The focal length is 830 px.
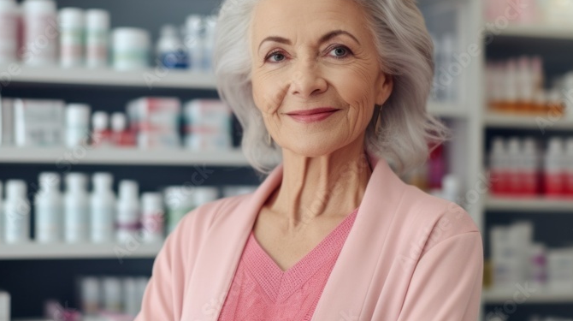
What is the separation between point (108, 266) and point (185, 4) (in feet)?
3.19

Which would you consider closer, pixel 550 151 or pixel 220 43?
pixel 220 43

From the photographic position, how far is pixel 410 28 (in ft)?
3.96

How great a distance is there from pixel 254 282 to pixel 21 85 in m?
1.67

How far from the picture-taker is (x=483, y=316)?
310cm

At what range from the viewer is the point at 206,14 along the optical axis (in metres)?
3.00

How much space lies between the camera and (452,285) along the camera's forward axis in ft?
3.60

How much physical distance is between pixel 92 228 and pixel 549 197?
1698 mm

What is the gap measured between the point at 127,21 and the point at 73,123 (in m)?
0.60

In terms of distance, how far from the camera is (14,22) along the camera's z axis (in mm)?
2393

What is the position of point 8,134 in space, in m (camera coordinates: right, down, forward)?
(-0.83, -0.08, 2.44)

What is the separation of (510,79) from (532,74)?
0.10m

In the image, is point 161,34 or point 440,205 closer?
point 440,205

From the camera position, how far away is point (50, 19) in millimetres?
2435

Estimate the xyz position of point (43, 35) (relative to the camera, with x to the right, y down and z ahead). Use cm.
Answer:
(-72, -37, 243)

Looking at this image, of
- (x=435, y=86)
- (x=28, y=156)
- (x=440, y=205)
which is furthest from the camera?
(x=435, y=86)

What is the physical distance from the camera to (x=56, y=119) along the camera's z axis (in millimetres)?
2463

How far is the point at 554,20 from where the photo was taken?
10.6ft

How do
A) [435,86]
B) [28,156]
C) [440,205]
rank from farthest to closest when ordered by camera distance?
[435,86]
[28,156]
[440,205]

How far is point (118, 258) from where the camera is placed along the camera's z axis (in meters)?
2.88

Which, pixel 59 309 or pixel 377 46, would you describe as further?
pixel 59 309

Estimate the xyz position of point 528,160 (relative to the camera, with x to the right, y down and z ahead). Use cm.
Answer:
(90, 0, 313)

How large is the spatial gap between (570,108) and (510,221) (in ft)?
1.85
